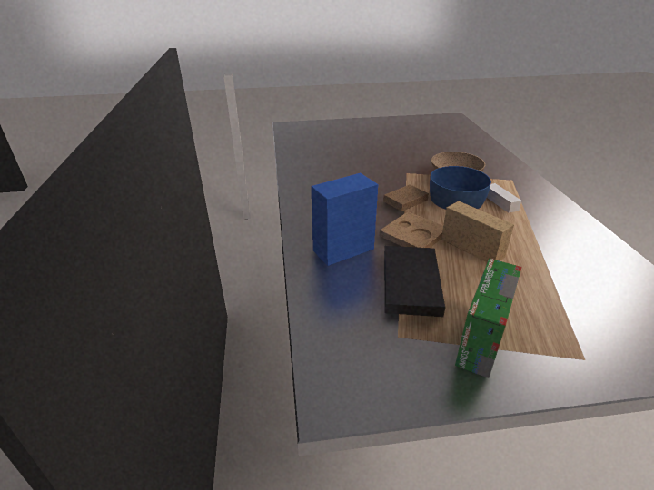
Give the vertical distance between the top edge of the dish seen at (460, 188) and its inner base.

48 mm

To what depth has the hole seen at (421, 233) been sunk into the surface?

6 mm

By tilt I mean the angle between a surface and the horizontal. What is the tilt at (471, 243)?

90 deg

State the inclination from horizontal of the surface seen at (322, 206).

90 deg

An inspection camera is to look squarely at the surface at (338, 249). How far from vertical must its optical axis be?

90 deg

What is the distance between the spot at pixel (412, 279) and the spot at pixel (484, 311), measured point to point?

180 mm

